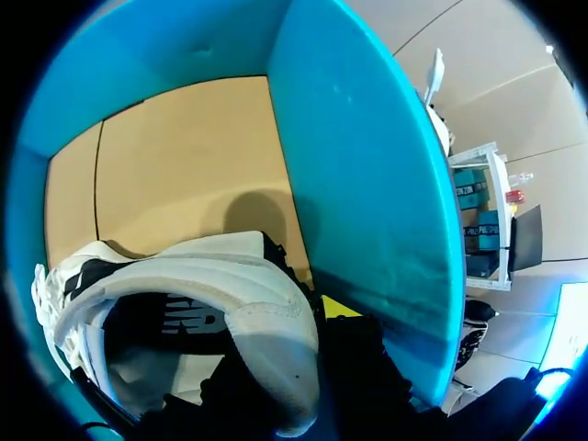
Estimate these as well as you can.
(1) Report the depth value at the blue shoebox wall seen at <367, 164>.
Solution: 0.076m
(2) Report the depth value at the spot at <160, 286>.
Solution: 0.065m
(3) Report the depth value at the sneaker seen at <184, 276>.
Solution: 0.070m
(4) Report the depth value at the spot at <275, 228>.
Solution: 0.166m
